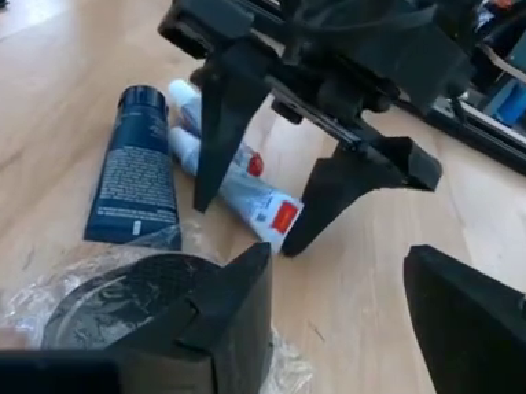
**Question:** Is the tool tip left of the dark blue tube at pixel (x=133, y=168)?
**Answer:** No

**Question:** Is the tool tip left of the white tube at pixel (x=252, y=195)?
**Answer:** No

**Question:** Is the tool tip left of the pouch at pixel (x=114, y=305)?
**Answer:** No

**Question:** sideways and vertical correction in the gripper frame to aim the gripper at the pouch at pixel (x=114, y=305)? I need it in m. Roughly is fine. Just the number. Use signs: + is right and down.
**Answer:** [-0.08, 0.05]

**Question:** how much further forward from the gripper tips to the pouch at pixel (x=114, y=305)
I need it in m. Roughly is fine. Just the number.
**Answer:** 0.06

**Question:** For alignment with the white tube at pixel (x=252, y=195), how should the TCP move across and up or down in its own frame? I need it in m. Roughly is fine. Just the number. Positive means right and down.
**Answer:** [-0.04, 0.04]

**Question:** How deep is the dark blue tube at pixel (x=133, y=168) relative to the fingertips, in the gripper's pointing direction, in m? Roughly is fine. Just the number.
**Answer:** 0.13

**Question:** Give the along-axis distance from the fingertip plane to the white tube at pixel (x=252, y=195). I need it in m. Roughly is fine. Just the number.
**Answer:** 0.14

